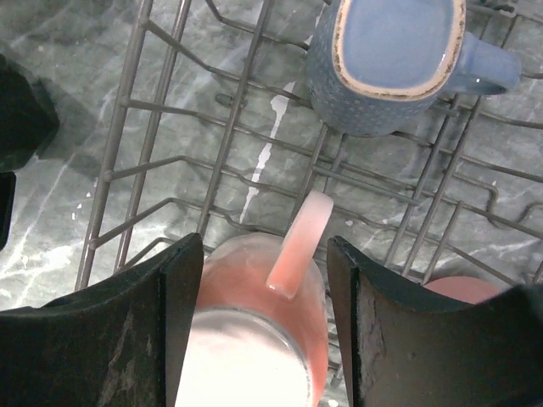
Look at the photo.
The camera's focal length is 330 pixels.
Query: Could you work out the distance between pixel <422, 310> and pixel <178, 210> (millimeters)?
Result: 192
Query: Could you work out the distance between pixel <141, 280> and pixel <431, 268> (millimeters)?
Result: 203
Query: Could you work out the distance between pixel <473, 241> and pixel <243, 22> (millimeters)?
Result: 208
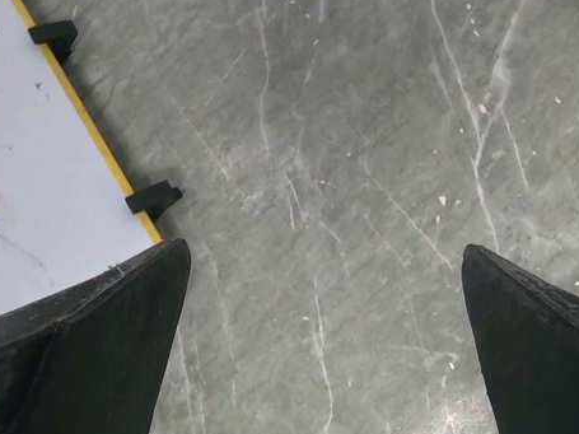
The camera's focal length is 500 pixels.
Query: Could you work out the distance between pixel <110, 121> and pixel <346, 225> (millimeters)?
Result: 199
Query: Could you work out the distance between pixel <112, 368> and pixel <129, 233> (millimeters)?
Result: 254
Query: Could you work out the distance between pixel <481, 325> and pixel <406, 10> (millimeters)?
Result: 266
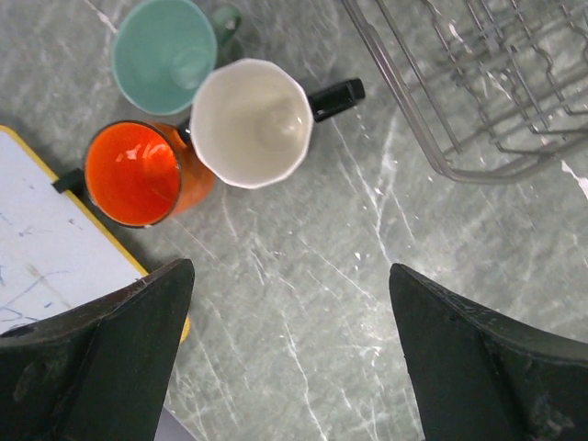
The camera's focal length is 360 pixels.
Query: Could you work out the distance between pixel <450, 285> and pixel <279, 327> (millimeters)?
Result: 183
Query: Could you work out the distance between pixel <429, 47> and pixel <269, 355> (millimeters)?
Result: 348
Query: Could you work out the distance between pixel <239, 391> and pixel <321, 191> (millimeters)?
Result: 258
